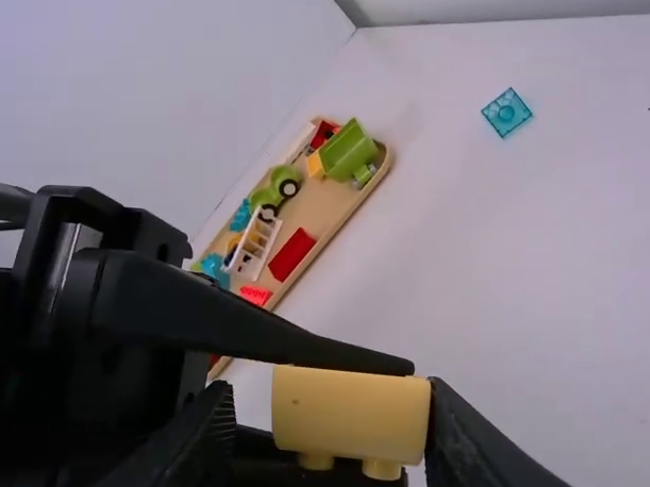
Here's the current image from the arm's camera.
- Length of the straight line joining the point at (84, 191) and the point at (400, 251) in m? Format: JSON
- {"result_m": 0.320}
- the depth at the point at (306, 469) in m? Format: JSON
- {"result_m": 0.095}
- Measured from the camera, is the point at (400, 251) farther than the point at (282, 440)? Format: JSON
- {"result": true}
